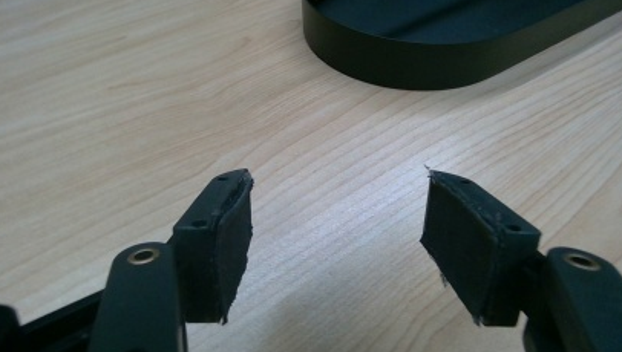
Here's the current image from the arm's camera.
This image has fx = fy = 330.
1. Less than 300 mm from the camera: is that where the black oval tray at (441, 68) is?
Yep.
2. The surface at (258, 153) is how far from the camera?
171 mm.
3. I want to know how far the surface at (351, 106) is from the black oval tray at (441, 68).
54 mm.
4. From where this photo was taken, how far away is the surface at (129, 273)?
62 mm.
